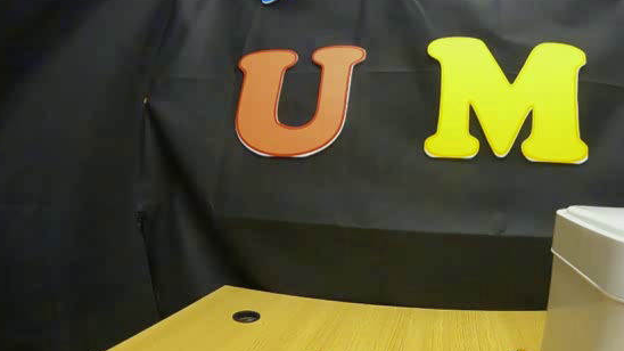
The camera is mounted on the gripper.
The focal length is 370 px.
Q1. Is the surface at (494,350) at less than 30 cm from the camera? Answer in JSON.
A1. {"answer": false}

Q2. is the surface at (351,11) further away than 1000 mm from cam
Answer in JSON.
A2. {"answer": false}

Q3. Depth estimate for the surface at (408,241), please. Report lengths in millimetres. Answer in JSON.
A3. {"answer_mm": 624}

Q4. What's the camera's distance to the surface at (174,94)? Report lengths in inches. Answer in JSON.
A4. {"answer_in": 31.4}

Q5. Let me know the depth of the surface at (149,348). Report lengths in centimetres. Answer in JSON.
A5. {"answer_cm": 44.6}

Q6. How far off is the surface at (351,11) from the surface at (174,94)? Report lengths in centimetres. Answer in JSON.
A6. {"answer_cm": 44.0}

